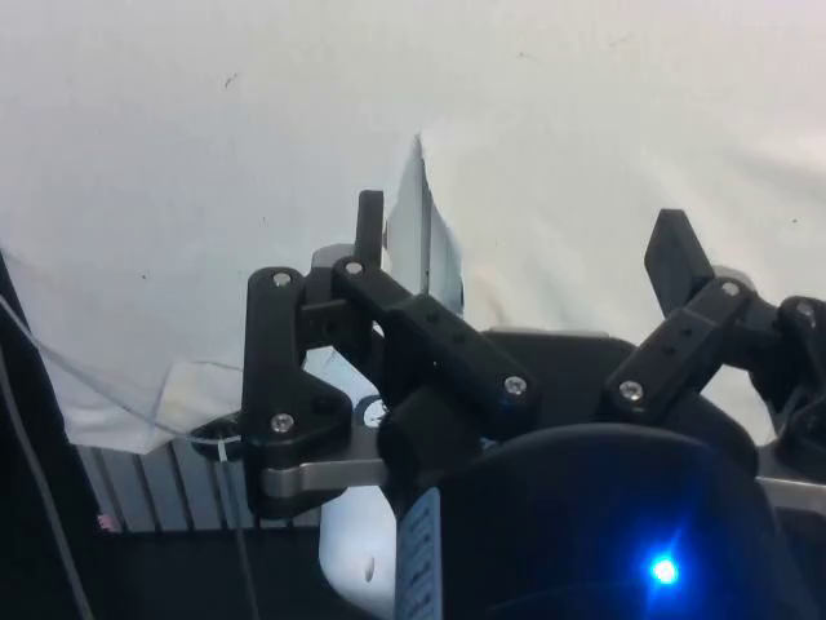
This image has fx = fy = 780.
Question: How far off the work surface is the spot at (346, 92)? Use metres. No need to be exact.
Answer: 0.00 m

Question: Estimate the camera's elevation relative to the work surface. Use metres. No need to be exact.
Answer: 0.61 m

